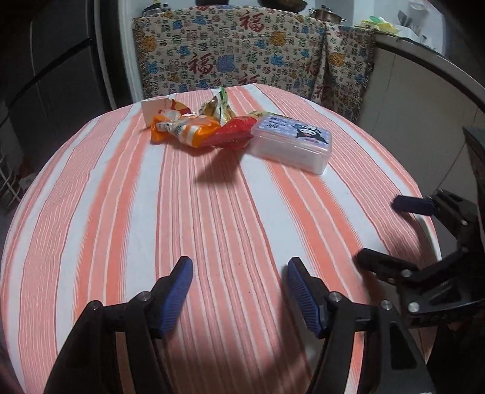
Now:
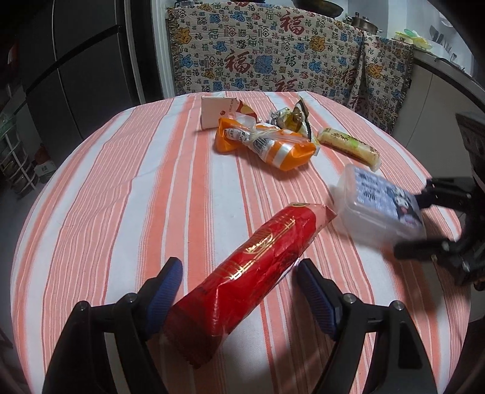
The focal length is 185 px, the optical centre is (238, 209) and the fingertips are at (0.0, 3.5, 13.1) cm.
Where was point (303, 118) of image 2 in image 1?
[218, 104]
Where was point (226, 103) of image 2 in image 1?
[161, 103]
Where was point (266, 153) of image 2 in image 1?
[181, 136]
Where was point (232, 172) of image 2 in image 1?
[159, 156]
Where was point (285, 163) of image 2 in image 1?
[194, 141]
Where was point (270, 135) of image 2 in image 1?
[185, 121]
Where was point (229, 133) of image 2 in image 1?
[158, 127]
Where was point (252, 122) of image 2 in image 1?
[175, 114]
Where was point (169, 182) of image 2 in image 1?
[114, 169]
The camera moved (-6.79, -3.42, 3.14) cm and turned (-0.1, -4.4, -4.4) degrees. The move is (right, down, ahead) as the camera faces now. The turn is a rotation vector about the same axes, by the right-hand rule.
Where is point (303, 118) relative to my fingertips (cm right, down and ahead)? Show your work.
Match in image 1: (218, 104)
Lens distortion: too large to triangulate
Depth by eye ≈ 17.0 cm
Right of the camera ≈ 6.8 cm
Down from the camera ≈ -9.6 cm
From the fingertips = (right, down, depth) - fingertips = (6.8, -9.6, 17.0) - (0.0, 3.5, 13.1) = (6.8, -13.1, 3.9) cm
Would the fingertips close on that exact spot? no
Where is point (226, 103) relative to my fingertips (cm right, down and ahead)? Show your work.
Match in image 1: (161, 103)
Lens distortion: too large to triangulate
Depth by eye ≈ 19.2 cm
Right of the camera ≈ -1.4 cm
Down from the camera ≈ -12.4 cm
From the fingertips = (right, down, depth) - fingertips = (-1.4, -12.4, 19.2) - (0.0, 3.5, 13.1) = (-1.4, -15.9, 6.1) cm
Would the fingertips close on that exact spot? no
